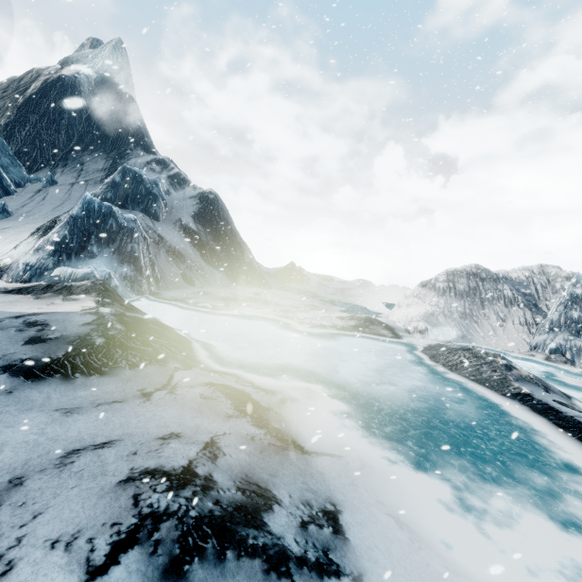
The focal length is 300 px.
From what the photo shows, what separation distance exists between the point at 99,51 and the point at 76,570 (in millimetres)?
63830

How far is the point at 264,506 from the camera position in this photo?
3515 millimetres

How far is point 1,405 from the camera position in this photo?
4.80 meters

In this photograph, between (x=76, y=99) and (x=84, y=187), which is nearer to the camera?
(x=84, y=187)

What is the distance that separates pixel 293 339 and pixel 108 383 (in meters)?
8.71

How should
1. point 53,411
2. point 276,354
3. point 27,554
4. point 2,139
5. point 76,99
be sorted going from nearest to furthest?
point 27,554, point 53,411, point 276,354, point 2,139, point 76,99

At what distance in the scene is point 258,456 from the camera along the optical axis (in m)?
4.41

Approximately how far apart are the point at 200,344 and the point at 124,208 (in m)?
21.9

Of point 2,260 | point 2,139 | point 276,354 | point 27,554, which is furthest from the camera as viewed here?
point 2,139

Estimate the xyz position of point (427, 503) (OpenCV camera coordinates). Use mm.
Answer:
(1989, 3095, 4455)

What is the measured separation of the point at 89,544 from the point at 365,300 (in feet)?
111

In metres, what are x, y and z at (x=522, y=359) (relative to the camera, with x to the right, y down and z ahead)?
(12.17, 3.62, 16.05)

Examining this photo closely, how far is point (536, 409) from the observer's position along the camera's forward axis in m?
8.37

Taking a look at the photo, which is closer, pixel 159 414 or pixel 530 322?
pixel 159 414

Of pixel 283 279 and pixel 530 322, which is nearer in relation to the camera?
pixel 530 322

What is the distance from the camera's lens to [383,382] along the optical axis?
9.91 meters

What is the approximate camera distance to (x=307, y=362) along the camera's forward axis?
35.9 feet

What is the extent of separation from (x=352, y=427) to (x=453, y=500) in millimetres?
2099

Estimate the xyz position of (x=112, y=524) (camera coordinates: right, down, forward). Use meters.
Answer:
(-1.65, 2.16, 2.81)

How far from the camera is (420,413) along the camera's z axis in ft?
25.9

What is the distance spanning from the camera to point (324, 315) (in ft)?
62.1

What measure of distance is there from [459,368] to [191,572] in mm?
11220

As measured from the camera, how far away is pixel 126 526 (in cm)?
283
